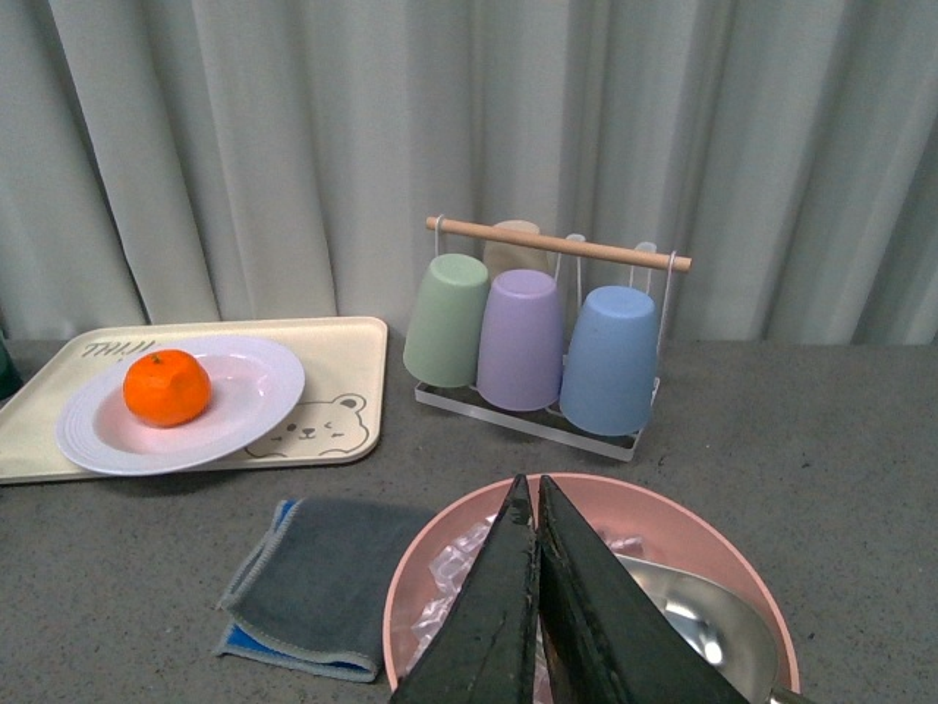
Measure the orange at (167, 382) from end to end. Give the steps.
Physical size ≈ 7.5 cm
Edge pixels: (167, 349), (167, 426)
Size in the image = 426 − 349 = 77 px
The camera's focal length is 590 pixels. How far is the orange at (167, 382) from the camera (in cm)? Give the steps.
Distance = focal length × physical size / size in the image = 590 × 7.5 / 77 = 57.5 cm
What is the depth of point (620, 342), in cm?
44.6
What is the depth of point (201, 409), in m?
0.580
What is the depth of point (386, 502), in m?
0.496
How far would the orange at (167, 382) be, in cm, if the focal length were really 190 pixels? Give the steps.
Distance = focal length × physical size / size in the image = 190 × 7.5 / 77 = 18.5 cm
